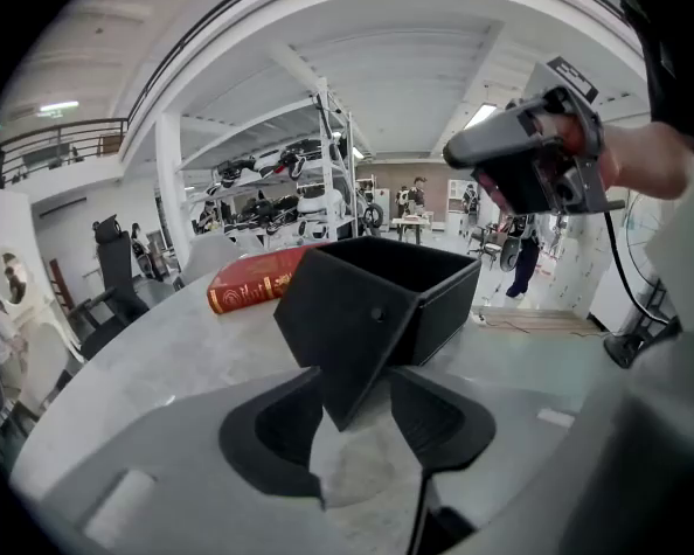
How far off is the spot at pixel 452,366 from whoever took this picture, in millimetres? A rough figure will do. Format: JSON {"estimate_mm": 154}
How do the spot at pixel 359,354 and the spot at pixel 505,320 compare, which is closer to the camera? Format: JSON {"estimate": "spot at pixel 359,354"}
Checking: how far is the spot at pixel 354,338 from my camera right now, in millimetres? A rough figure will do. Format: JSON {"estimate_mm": 137}
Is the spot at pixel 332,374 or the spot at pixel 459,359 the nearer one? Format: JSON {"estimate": "spot at pixel 332,374"}
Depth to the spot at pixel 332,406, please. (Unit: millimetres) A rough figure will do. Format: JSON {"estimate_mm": 126}
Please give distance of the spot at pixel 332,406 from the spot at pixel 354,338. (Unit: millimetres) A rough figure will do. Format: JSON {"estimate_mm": 61}
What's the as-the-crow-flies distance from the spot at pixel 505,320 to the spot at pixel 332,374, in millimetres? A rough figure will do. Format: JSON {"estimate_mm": 1901}
